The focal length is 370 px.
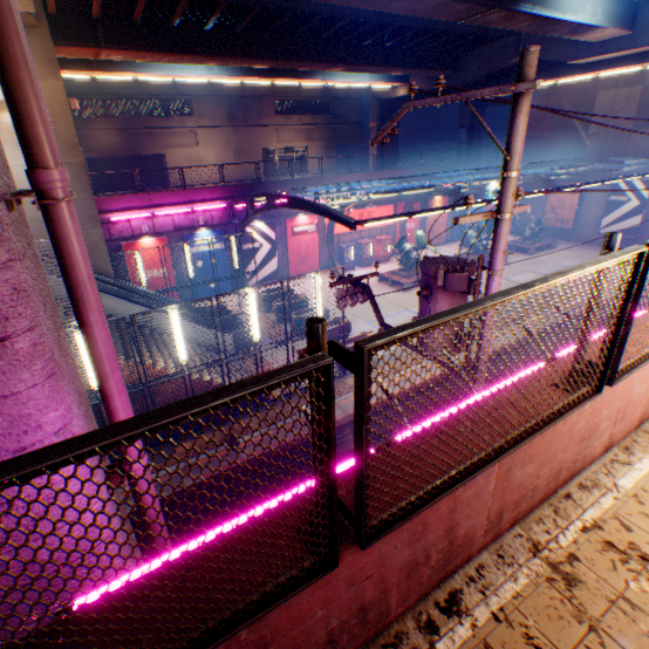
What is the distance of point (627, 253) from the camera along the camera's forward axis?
8.10 ft

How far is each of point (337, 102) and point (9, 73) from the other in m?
52.5

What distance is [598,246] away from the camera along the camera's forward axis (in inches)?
1325

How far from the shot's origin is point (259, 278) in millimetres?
26600

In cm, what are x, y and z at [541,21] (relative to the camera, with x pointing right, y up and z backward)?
(999, 1404, -1748)

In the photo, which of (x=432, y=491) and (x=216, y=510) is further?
(x=216, y=510)

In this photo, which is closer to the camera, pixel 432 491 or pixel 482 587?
pixel 432 491

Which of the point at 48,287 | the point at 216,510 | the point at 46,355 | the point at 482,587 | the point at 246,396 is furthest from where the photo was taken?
the point at 216,510

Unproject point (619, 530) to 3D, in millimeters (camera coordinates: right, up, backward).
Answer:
(2391, -1671, -3259)

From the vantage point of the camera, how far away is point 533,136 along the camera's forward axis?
35747mm

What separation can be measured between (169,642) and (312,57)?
27.6 m

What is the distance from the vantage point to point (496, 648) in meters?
2.53

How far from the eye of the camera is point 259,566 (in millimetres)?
1968

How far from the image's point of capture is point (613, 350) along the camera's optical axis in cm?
292

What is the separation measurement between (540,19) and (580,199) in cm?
2138

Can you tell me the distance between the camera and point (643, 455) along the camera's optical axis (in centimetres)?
398

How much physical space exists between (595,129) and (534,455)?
39.4 m

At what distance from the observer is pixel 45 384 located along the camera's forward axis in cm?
248

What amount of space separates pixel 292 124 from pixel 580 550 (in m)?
49.7

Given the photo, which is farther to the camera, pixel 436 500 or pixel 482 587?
pixel 482 587

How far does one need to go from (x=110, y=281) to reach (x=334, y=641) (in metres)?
18.6

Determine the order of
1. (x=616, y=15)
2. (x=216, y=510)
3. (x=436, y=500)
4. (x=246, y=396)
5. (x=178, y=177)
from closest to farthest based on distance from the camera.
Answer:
(x=246, y=396) → (x=436, y=500) → (x=216, y=510) → (x=616, y=15) → (x=178, y=177)

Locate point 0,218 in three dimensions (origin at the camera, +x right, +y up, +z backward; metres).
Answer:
(-1.94, 0.63, -2.11)
